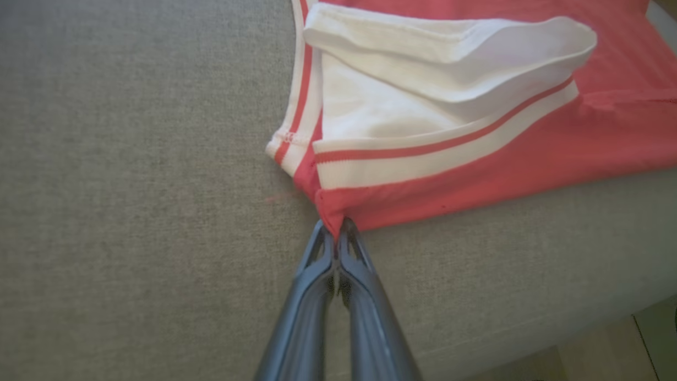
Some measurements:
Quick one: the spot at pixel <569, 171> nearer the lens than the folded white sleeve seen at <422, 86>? No.
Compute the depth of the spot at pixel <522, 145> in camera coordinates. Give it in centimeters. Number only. 13.8
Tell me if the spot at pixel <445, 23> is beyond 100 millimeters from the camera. Yes.
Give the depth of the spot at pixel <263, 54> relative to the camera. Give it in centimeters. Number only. 12.7
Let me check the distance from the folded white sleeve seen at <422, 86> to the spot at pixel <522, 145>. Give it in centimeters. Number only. 6.2
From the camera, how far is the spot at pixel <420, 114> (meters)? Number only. 0.119
